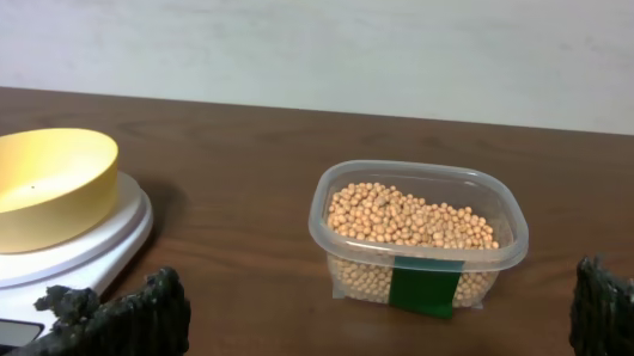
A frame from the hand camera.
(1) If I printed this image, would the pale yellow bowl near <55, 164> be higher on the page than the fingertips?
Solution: yes
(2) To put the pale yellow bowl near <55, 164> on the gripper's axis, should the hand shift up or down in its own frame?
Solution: down
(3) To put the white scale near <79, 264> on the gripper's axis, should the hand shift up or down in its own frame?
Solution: down
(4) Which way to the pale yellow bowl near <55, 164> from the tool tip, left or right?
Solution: left
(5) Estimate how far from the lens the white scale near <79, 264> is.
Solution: 27.6cm
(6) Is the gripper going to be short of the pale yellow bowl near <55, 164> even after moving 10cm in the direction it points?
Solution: yes
